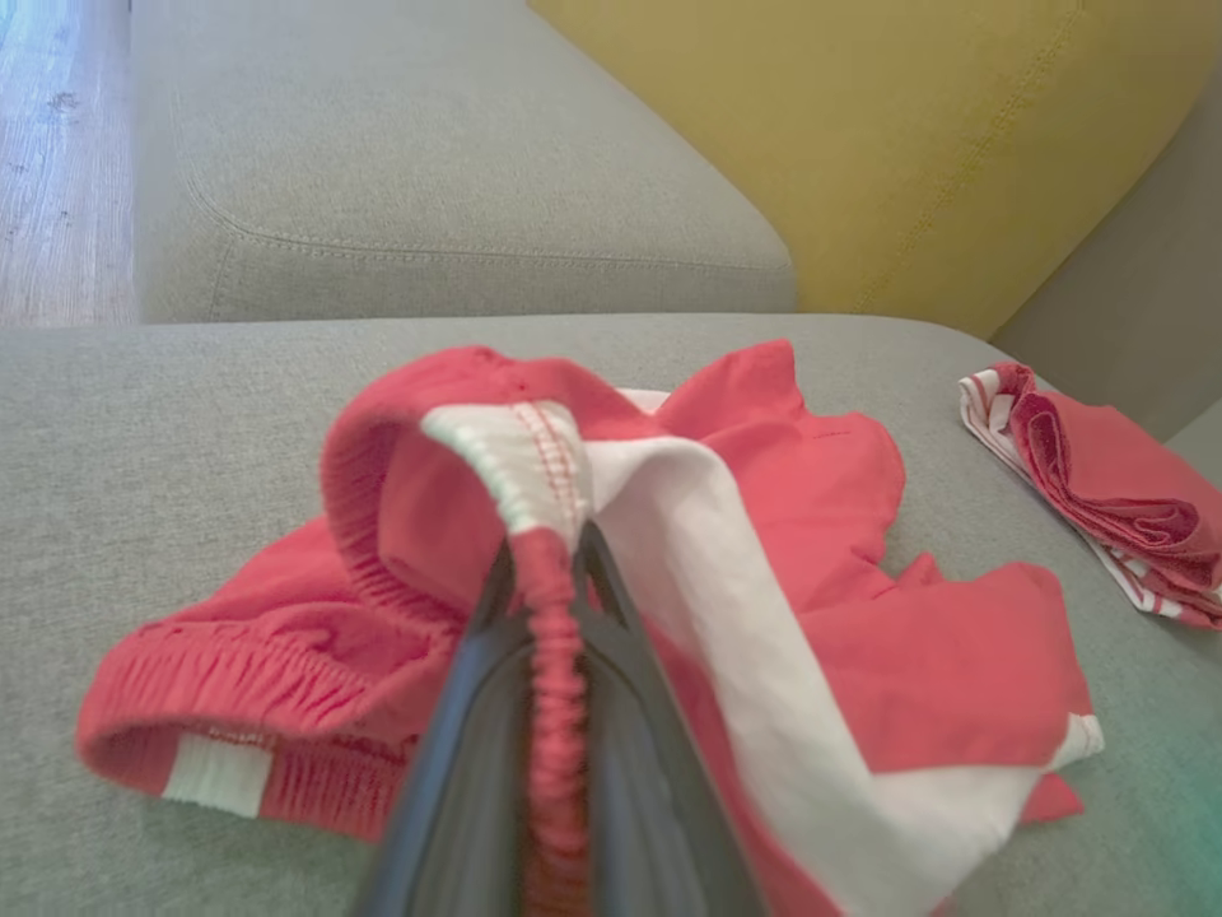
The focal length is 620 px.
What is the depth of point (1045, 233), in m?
0.62
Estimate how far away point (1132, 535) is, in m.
0.29
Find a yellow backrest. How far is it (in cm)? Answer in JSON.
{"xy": [932, 131], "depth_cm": 53.6}
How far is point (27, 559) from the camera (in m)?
0.16
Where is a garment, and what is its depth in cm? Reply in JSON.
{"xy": [1164, 530], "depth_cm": 28.8}
